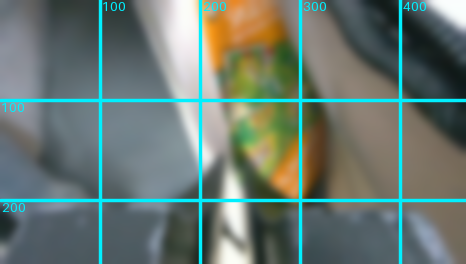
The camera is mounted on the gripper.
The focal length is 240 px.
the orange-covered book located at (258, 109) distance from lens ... 0.16 m
